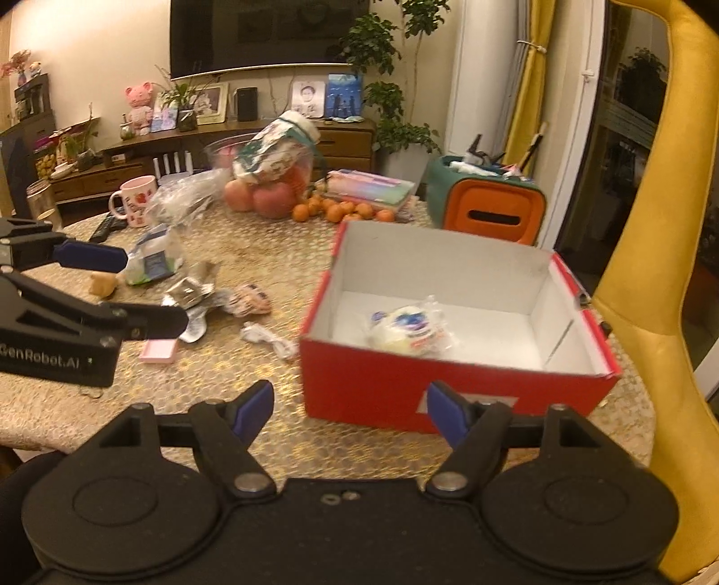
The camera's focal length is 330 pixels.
The camera is separated from the pink mug at <134, 200> by 0.564 m.
The depth of the wrapped white packet at <406, 330> is 0.342 m.
Along the camera's viewing axis, the green-orange tissue box at <485, 205> is 0.491 m out.
Measured in 3D, the distance from the green-orange tissue box at <485, 205> to the wrapped white packet at <406, 330> is 0.287 m.
From where the picture was taken, the pink card at <157, 351> is about 0.340 m away.
Between the silver packet at <188, 293> and point <99, 356>, the one that lies farther from the camera is the silver packet at <188, 293>.
